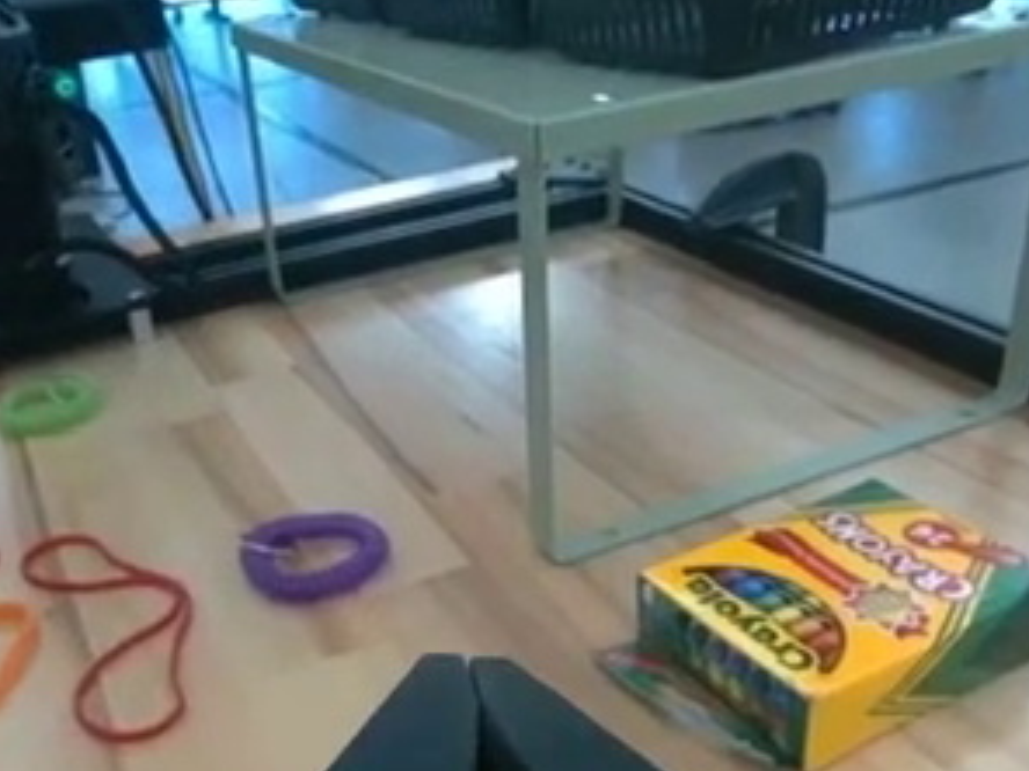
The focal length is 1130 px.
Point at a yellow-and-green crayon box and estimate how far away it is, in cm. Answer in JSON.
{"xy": [846, 616], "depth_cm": 31.5}
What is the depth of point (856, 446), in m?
0.446
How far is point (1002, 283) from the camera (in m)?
2.693
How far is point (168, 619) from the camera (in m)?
0.392
